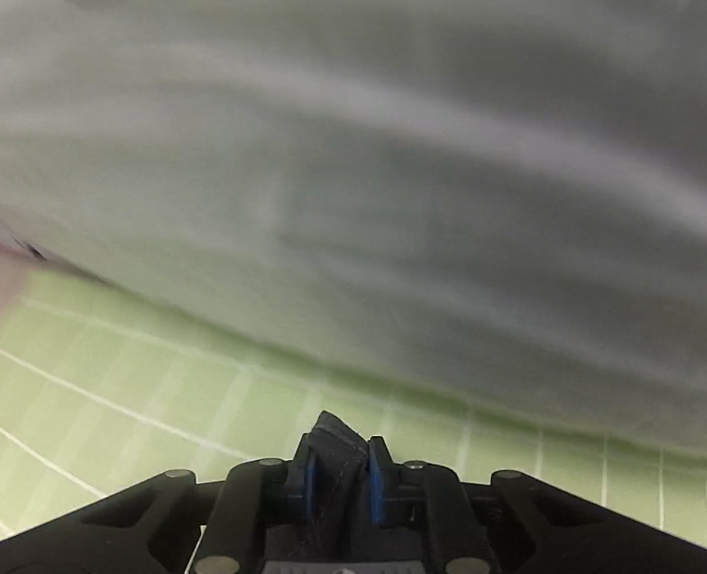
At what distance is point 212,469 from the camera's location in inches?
6.46

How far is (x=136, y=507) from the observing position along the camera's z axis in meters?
0.070

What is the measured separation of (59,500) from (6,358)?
0.400 feet

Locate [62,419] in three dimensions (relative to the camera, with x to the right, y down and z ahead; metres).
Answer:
(-0.155, 0.066, 0.176)

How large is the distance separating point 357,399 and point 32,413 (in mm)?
184

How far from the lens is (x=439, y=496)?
0.078 metres

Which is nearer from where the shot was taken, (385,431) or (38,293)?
(385,431)

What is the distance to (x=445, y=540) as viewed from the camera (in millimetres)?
61

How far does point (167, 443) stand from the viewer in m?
0.172

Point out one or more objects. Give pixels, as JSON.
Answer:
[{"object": "large pale grey-green garment", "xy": [371, 157]}]

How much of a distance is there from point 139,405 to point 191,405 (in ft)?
0.095

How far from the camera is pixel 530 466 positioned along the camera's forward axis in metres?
0.164

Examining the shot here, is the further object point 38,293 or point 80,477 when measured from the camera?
point 38,293

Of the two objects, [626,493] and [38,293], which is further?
[38,293]

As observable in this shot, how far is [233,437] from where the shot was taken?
17.6 centimetres

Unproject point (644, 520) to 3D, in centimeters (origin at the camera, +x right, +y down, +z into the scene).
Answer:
(13.8, 10.3, 13.8)

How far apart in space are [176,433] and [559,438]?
18.2cm

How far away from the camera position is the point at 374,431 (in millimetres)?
179
